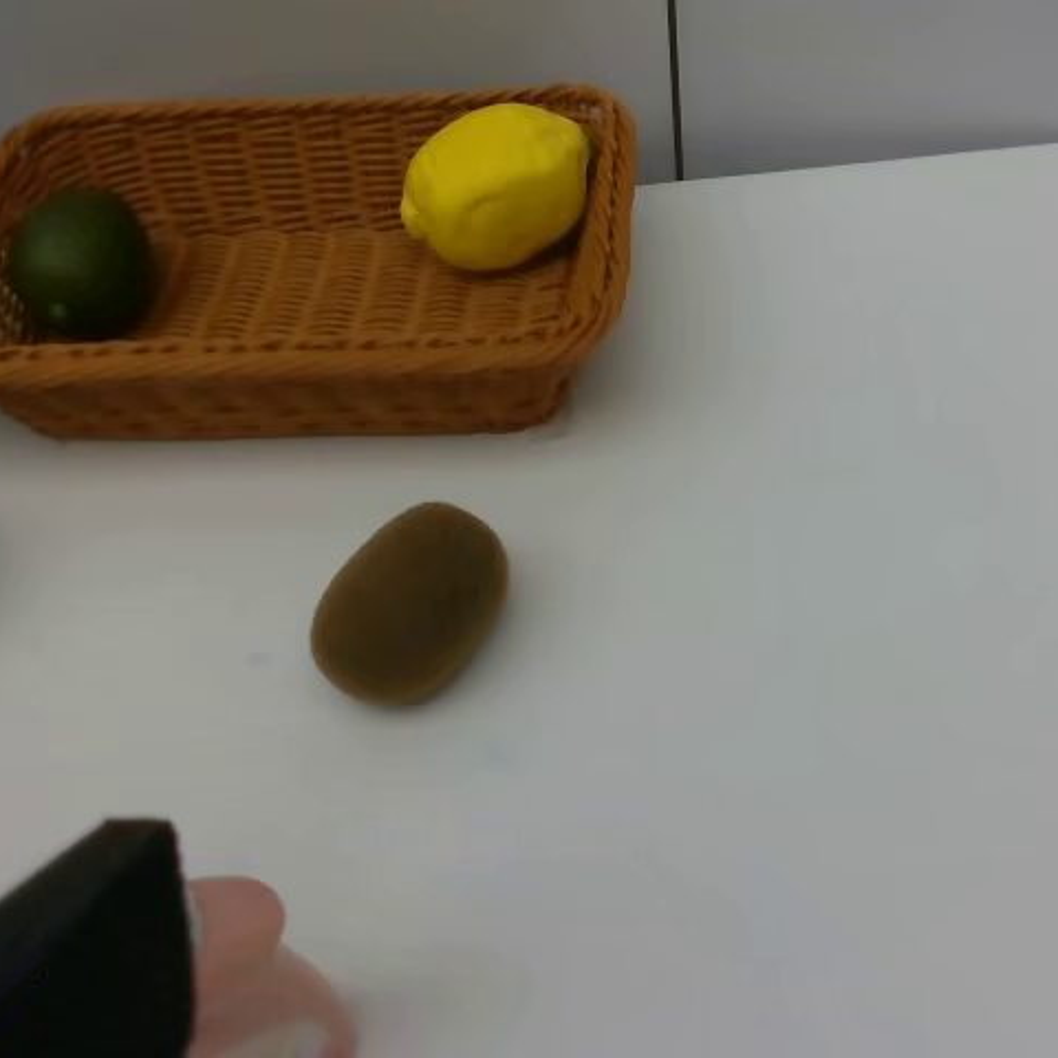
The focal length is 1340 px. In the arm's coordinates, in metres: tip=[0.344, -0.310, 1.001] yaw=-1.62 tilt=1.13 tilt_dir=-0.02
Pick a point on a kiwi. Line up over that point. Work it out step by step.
Kiwi: pixel (411, 602)
Where the gripper would land: below the image
Error right in the image ≈ -0.076 m
Error up in the image ≈ 0.230 m
Image right, in the arm's axes = (cos(yaw), sin(yaw)) = (cos(-1.62), sin(-1.62)) = (-0.049, -0.999)
Image up, in the arm's axes = (-sin(yaw), cos(yaw)) = (0.999, -0.049)
Move = error right × image right + error up × image up = -0.076 × (-0.049, -0.999) + 0.230 × (0.999, -0.049) = (0.233, 0.065) m
Target = tip + move = (0.344, -0.310) + (0.233, 0.065) = (0.577, -0.245) m
Distance to move = √(0.233² + 0.065²) = 0.242 m
Lined up before moving (within 0.02 m)? 0.242 ≥ 0.02, so no
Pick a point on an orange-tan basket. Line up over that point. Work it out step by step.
Orange-tan basket: pixel (283, 375)
Where the gripper would land: below the image
Error right in the image ≈ -0.131 m
Error up in the image ≈ 0.328 m
Image right, in the arm's axes = (cos(yaw), sin(yaw)) = (cos(-1.62), sin(-1.62)) = (-0.049, -0.999)
Image up, in the arm's axes = (-sin(yaw), cos(yaw)) = (0.999, -0.049)
Move = error right × image right + error up × image up = -0.131 × (-0.049, -0.999) + 0.328 × (0.999, -0.049) = (0.334, 0.115) m
Target = tip + move = (0.344, -0.310) + (0.334, 0.115) = (0.678, -0.195) m
Distance to move = √(0.334² + 0.115²) = 0.353 m
Lined up before moving (within 0.02 m)? 0.353 ≥ 0.02, so no
